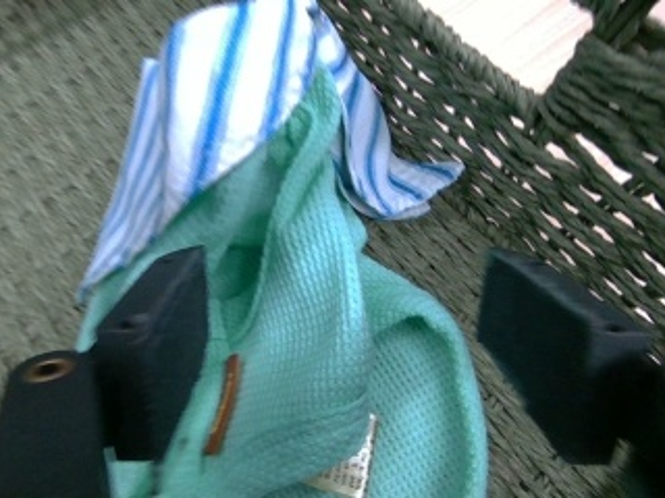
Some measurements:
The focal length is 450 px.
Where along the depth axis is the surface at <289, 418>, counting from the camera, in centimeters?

It's about 13.1 centimeters away.

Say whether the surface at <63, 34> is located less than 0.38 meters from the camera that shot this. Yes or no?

Yes.

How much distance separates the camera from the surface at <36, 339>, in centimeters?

Close to 16.4 centimeters.

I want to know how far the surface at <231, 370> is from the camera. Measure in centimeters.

Approximately 14.7 centimeters.

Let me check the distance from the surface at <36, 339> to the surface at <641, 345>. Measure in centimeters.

It comes to 18.6 centimeters.

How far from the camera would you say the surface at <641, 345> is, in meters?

0.070 meters from the camera.

